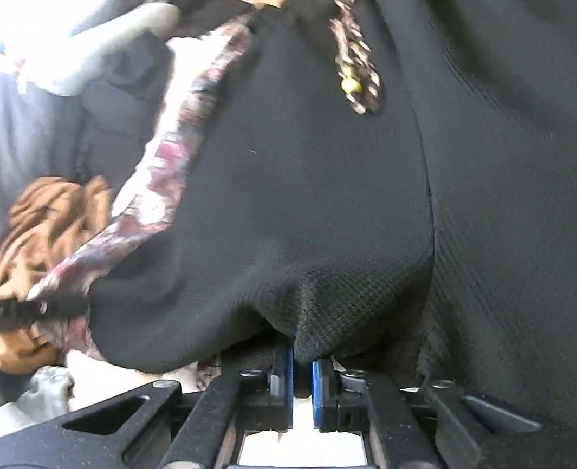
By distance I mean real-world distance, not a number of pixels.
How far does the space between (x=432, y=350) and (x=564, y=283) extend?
68 millimetres

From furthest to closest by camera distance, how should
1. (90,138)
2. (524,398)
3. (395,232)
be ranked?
(90,138), (395,232), (524,398)

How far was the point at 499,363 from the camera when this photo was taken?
0.475ft

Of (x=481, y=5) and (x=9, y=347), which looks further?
(x=9, y=347)

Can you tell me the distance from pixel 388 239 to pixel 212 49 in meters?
0.424

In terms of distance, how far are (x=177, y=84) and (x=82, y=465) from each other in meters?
0.499

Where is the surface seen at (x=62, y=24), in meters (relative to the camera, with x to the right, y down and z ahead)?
(-0.433, -0.408, 0.604)

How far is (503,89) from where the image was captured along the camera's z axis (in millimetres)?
187

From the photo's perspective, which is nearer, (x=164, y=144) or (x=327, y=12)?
(x=327, y=12)

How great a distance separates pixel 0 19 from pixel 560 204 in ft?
3.107

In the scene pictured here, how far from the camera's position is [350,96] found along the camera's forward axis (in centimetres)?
27.6

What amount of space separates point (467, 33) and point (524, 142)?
3.86 inches

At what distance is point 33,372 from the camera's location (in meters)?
0.453

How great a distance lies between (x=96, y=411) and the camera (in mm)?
72

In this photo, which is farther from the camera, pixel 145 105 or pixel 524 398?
pixel 145 105

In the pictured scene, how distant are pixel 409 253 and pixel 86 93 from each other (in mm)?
562

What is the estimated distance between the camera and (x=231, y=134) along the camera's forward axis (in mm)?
364

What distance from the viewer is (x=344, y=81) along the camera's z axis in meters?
0.284

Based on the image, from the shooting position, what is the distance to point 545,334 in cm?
13.6

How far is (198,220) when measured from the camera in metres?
0.346

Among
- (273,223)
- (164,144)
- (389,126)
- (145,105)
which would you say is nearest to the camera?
(389,126)

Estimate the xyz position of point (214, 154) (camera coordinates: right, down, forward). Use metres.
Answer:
(-0.070, -0.077, 0.376)

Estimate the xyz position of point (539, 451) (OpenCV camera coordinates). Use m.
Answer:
(0.044, 0.038, 0.053)
